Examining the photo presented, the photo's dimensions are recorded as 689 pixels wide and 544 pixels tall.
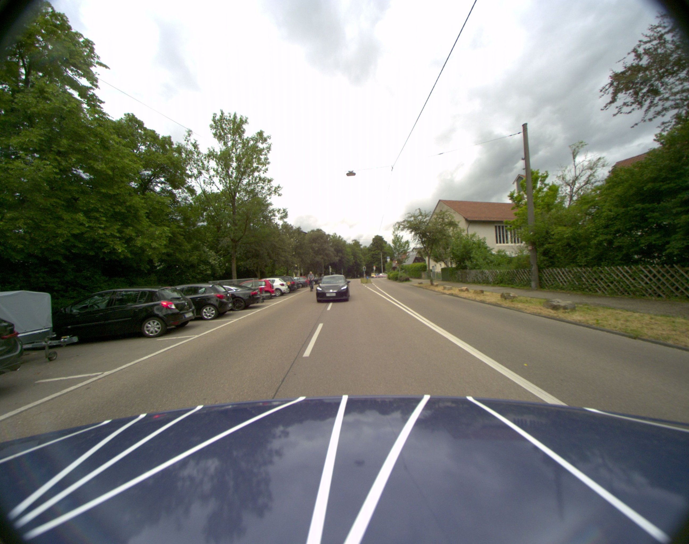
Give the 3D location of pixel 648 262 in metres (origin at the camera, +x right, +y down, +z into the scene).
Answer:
(11.61, -0.48, 9.28)

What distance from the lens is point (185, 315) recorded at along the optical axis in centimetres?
765

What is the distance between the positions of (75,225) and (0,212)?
227 cm

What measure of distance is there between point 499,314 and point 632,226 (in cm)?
537

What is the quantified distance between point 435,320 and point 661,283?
24.7ft

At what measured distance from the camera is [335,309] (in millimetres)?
11490

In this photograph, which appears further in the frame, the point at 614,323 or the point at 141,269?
the point at 141,269

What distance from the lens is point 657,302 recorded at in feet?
26.5

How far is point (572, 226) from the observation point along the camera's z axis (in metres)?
11.5

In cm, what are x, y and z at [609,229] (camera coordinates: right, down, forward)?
(1038, -177, 952)

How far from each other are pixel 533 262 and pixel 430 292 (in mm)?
6901

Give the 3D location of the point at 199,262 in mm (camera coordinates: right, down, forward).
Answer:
(-14705, -1199, 24282)

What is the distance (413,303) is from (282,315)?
6629mm

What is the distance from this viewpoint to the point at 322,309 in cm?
1169

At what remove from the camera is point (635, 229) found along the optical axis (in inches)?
329

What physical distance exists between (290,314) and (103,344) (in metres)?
5.86

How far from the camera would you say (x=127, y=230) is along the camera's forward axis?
1484 cm

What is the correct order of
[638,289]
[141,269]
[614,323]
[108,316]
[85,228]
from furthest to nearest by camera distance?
[141,269], [85,228], [638,289], [108,316], [614,323]

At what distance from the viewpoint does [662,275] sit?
795cm

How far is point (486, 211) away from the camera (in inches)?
1775

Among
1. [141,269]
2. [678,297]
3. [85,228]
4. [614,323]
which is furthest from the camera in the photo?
[141,269]

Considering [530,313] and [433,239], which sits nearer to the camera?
[530,313]

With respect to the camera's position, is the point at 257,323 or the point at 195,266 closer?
the point at 257,323
